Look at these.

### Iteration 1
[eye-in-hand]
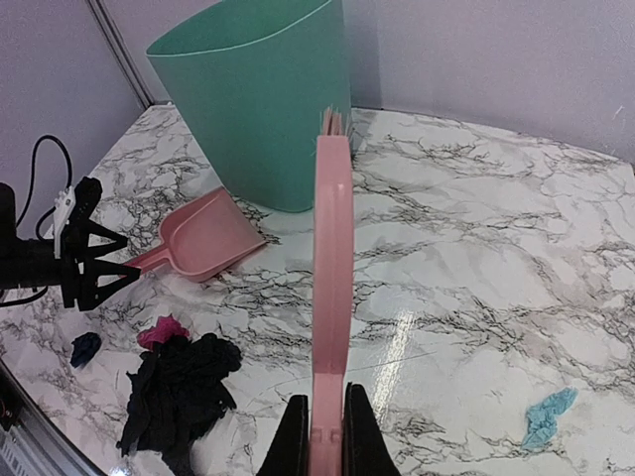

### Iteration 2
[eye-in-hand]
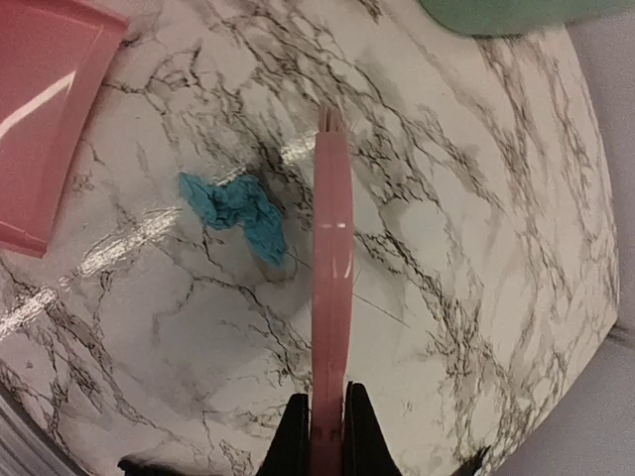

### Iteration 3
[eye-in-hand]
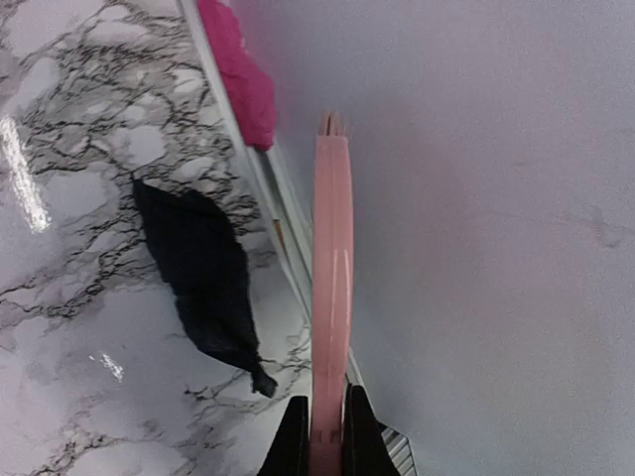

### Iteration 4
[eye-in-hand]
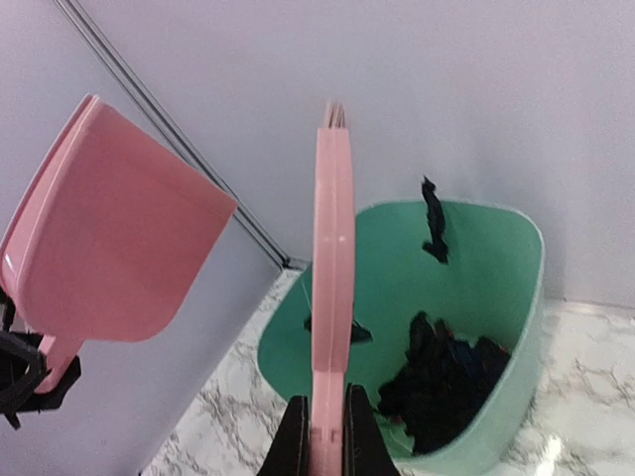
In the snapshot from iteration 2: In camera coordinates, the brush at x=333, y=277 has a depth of 7.9 cm.
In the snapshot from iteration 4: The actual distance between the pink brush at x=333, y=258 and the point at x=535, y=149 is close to 30.4 cm.
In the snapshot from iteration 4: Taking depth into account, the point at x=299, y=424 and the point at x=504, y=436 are 27.1 cm apart.
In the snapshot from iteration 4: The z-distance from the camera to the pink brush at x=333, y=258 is 7.8 cm.
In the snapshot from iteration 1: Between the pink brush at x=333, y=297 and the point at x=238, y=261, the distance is 38.9 cm.
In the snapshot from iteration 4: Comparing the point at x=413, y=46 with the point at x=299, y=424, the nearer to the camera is the point at x=299, y=424.
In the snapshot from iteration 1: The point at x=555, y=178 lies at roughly 43.4 cm from the camera.
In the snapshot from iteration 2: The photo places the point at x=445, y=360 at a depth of 28.1 cm.
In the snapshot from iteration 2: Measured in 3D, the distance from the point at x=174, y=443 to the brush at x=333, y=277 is 22.4 cm.
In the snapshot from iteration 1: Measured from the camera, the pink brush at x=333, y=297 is 7.9 cm away.
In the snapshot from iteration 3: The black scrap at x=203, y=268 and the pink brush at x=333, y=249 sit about 12.3 cm from each other.
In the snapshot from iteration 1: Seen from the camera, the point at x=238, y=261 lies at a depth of 45.4 cm.
